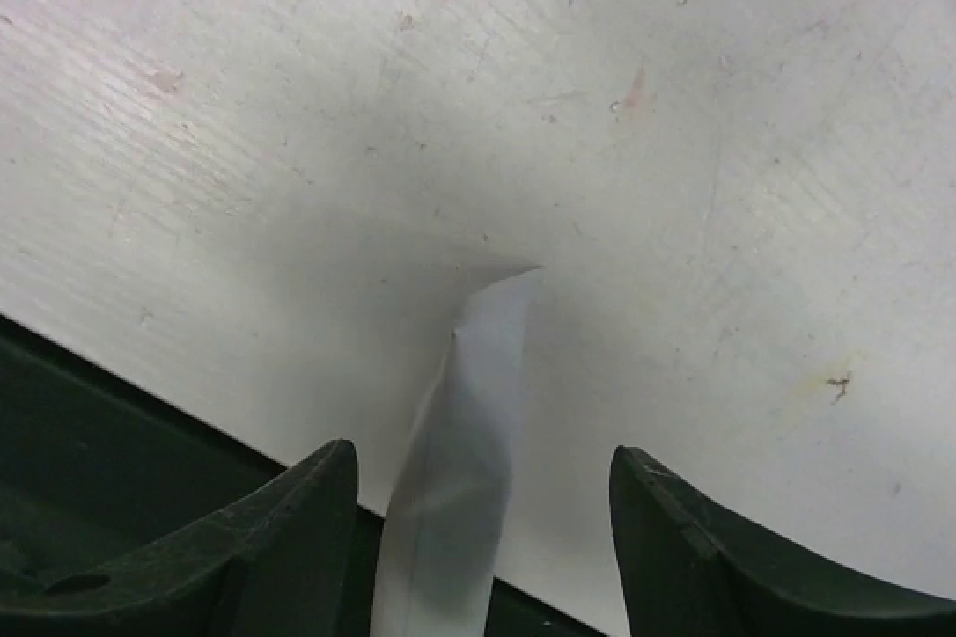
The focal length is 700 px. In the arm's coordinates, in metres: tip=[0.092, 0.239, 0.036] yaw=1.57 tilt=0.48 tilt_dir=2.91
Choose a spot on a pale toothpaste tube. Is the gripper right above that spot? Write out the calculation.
Pale toothpaste tube: pixel (449, 502)
Going straight down, the gripper lands at: (468, 397)
Error right in the image: about -0.005 m
Error up in the image: about -0.028 m
Image right, in the arm's axes = (cos(yaw), sin(yaw)) = (cos(1.57), sin(1.57)) = (0.001, 1.000)
Image up, in the arm's axes = (-sin(yaw), cos(yaw)) = (-1.000, 0.001)
Move = error right * image right + error up * image up = -0.005 * (0.001, 1.000) + (-0.028) * (-1.000, 0.001) = (0.028, -0.005) m
Goal = tip + move = (0.092, 0.239) + (0.028, -0.005) = (0.120, 0.234) m
Length of the move = sqrt(0.028^2 + (-0.005)^2) = 0.028 m
Lined up (within 0.02 m)? 0.028 >= 0.02, so no
